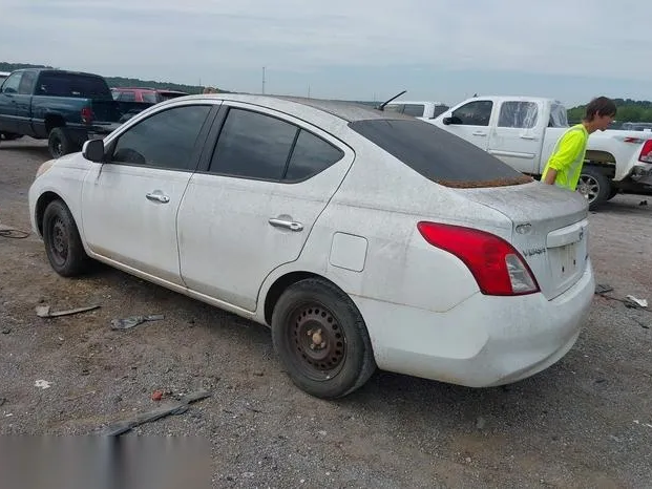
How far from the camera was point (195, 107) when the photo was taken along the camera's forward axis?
157 inches

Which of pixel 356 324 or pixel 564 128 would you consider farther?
pixel 564 128

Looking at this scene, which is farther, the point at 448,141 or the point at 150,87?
the point at 150,87

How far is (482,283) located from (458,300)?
0.14 m

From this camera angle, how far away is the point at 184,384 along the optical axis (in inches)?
133

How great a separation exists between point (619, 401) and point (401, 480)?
65.6 inches

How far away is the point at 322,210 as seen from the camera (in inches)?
122

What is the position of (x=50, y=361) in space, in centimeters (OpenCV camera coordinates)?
(-170, 72, 357)

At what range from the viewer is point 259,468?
2.66 m

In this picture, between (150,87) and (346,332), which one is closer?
(346,332)

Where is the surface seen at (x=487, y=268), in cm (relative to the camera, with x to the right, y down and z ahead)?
(74, 11, 264)

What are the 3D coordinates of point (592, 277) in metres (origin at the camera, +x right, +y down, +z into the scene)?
(1.62, 0.20, 3.49)

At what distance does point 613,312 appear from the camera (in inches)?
196

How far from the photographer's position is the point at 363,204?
118 inches

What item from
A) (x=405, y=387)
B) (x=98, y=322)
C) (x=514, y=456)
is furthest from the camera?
(x=98, y=322)

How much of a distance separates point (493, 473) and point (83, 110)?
10786 mm

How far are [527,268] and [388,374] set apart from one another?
1.29 metres

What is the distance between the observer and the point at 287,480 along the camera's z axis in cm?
259

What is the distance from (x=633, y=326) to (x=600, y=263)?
2.05m

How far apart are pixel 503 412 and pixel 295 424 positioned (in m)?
1.20

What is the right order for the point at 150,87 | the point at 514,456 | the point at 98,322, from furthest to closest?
the point at 150,87, the point at 98,322, the point at 514,456

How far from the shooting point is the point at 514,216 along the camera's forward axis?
2.74 metres

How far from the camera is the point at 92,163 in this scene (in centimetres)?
454
